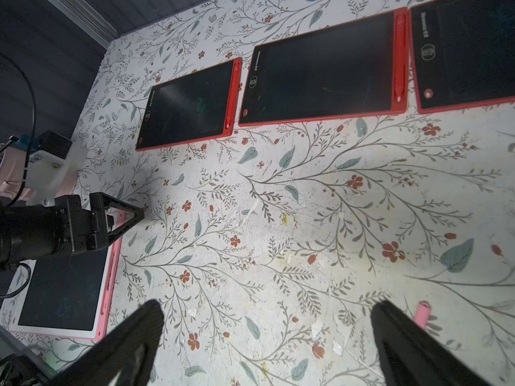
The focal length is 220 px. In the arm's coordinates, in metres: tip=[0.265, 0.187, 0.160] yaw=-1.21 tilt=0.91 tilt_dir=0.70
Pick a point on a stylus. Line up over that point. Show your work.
Stylus: pixel (421, 314)
Spot straight below the gripper: (329, 295)
Offset right in the image ≈ 0.078 m
Offset up in the image ≈ -0.011 m
Image right, in the arm's axes = (cos(yaw), sin(yaw)) = (cos(-1.21), sin(-1.21)) = (0.353, -0.936)
Image up, in the arm's axes = (-sin(yaw), cos(yaw)) = (0.936, 0.353)
Move = offset right * image right + offset up * image up = 0.078 * (0.353, -0.936) + (-0.011) * (0.936, 0.353) = (0.017, -0.077) m
Goal = tip + move = (0.265, 0.187) + (0.017, -0.077) = (0.282, 0.110) m
Distance to move = sqrt(0.017^2 + (-0.077)^2) = 0.079 m
Lined up already (within 0.02 m)? 0.079 >= 0.02, so no
